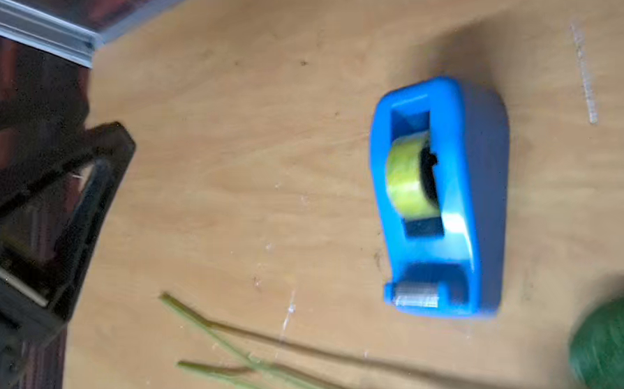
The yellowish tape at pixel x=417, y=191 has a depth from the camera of 243 millimeters.
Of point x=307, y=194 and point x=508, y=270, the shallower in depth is point x=508, y=270.
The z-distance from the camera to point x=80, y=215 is 174 millimeters.
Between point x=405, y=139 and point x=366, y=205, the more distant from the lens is point x=366, y=205.
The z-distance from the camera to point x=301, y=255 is 358 millimeters.
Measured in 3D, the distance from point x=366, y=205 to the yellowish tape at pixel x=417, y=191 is 86 millimeters.
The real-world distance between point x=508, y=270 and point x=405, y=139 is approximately 85 millimeters.
